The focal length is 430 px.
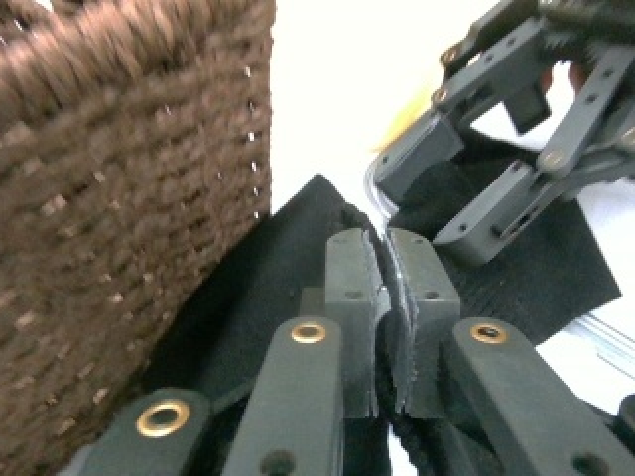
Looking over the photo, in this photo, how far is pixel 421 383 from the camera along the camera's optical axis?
0.246 ft

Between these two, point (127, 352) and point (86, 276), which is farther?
point (127, 352)

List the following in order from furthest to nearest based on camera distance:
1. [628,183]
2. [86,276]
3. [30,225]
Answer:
[628,183]
[86,276]
[30,225]

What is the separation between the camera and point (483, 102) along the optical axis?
0.585 ft

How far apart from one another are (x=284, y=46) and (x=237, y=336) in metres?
0.230

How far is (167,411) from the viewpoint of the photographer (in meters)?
0.058

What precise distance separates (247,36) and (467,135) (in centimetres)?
12.8

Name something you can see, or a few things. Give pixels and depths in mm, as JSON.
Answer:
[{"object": "black sock", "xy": [251, 298], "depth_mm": 126}, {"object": "basket wall", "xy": [82, 229], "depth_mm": 89}]

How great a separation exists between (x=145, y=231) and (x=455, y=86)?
141 millimetres

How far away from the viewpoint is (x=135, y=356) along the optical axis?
0.430ft

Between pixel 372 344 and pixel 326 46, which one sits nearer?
pixel 372 344

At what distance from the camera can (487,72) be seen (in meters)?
0.169

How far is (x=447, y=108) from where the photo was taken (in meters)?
0.183

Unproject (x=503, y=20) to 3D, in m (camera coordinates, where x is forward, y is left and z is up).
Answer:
(0.176, -0.078, 0.091)

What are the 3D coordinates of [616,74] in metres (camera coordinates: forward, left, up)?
(0.134, -0.096, 0.053)

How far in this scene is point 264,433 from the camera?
0.166 feet

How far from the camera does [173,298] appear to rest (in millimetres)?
135

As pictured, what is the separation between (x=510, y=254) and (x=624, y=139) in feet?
0.192
